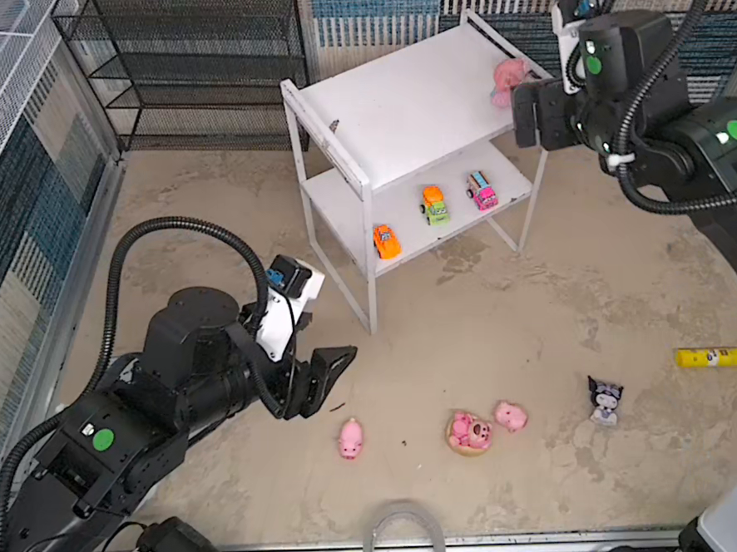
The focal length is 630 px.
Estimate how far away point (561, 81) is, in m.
0.61
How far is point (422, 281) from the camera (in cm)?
102.6
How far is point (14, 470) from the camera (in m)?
0.45
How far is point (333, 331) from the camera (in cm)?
98.7
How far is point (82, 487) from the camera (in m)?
0.45
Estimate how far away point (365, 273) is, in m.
0.84
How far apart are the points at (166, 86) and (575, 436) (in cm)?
90.5
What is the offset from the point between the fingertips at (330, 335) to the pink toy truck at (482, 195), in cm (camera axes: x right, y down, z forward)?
19.6, -15.3, 21.0
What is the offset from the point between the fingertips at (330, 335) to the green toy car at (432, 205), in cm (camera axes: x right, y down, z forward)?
12.4, -13.9, 19.6
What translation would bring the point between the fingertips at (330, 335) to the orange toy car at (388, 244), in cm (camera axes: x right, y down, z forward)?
6.1, -8.7, 15.7
